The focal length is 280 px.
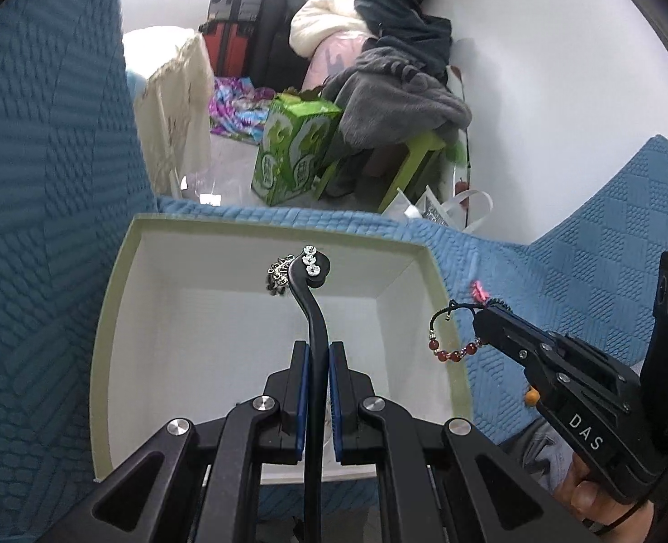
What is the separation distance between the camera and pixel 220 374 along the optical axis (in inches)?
8.96

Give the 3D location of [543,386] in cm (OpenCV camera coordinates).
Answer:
(9.0, 4.8, 8.7)

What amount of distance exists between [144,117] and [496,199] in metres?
0.880

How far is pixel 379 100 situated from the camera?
2.029ft

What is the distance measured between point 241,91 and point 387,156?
0.786m

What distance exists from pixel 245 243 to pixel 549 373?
0.212m

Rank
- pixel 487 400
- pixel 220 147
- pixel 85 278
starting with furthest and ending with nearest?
pixel 220 147 > pixel 487 400 > pixel 85 278

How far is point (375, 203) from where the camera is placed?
107.9 centimetres

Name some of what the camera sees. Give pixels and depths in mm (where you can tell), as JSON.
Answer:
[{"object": "bracelet", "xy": [453, 355]}, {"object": "black curved hairpin", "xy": [312, 308], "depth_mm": 134}]

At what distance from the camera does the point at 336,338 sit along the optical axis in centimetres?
28.5

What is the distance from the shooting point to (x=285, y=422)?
0.073 m

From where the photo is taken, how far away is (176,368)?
0.215m

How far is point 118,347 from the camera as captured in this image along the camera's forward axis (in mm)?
139

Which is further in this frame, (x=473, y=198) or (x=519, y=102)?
(x=473, y=198)

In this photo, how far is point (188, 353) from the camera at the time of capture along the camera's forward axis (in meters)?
0.226

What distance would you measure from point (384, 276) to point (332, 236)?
0.085 metres

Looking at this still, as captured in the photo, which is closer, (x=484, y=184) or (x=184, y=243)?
(x=184, y=243)

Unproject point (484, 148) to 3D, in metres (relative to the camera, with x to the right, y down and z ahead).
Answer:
(0.496, -0.401, 0.755)
